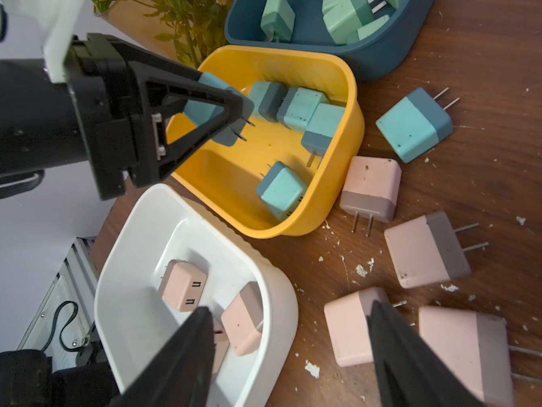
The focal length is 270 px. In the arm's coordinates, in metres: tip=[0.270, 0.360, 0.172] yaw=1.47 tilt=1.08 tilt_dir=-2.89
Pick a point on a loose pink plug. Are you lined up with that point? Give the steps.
Loose pink plug: at (346, 326)
Going straight down, the gripper lands at: (394, 327)
Gap right in the image: about -0.027 m
Gap up in the image: about 0.000 m
Image right, in the arm's axes = (cos(yaw), sin(yaw)) = (cos(1.47), sin(1.47)) = (0.101, 0.995)
Image up, in the arm's axes = (-sin(yaw), cos(yaw)) = (-0.995, 0.101)
Move = gap right * image right + gap up * image up = -0.027 * (0.101, 0.995) + 0.000 * (-0.995, 0.101) = (-0.003, -0.027) m
New position = tip + move = (0.270, 0.360) + (-0.003, -0.027) = (0.267, 0.333) m
Length of the move = sqrt((-0.003)^2 + (-0.027)^2) = 0.027 m
Lined up (within 0.02 m)? 0.027 >= 0.02, so no
